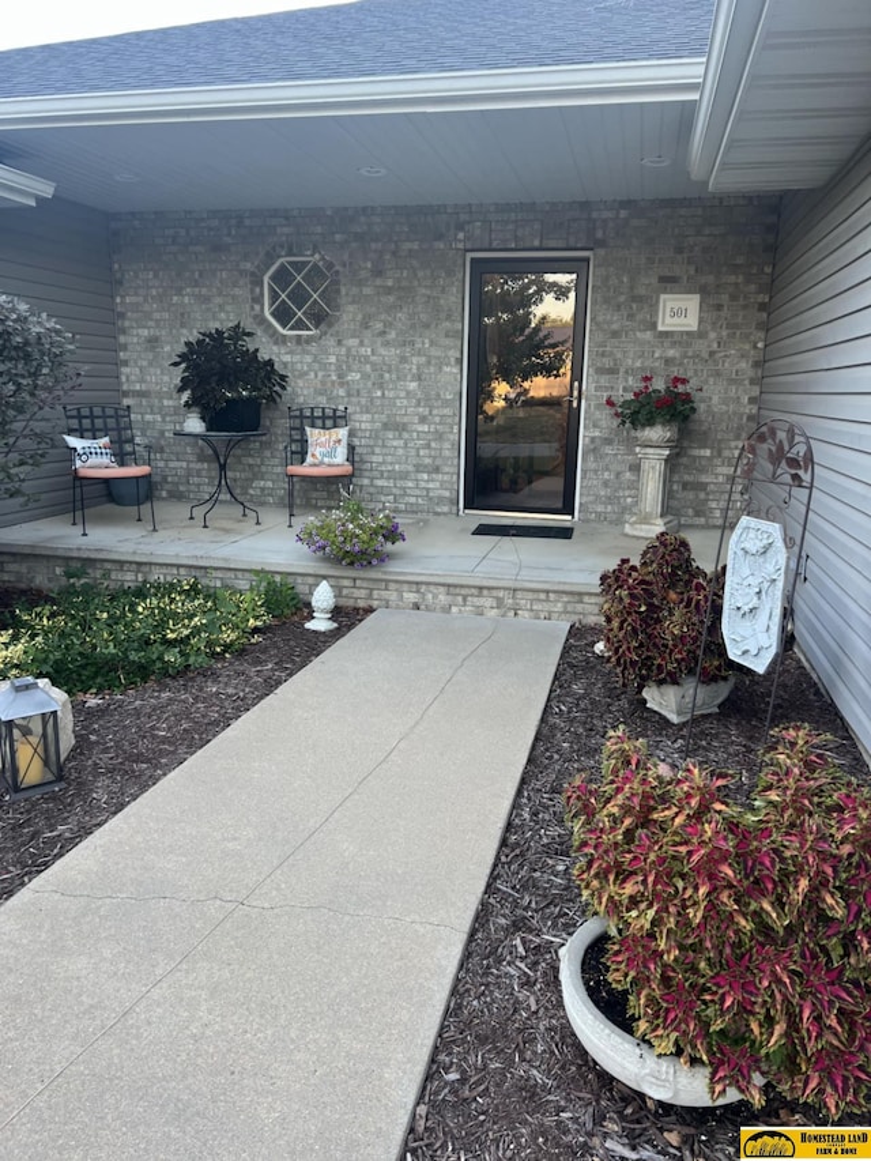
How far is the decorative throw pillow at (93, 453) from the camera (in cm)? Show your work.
Edges: (62, 437), (117, 464)
Physical span ≈ 44.5 cm
Span in pixels = √((117 - 62)² + (464 - 437)²) = 61 px
Focal length ≈ 820 px
Depth = focal length · physical span / span in pixels = 820 · 44.5 / 61 = 598.2 cm
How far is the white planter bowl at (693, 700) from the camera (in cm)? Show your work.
Edges: (642, 697), (734, 681)
Physical span ≈ 37.7 cm
Span in pixels = √((734 - 642)² + (697 - 681)²) = 93 px
Depth = focal length · physical span / span in pixels = 820 · 37.7 / 93 = 332.4 cm
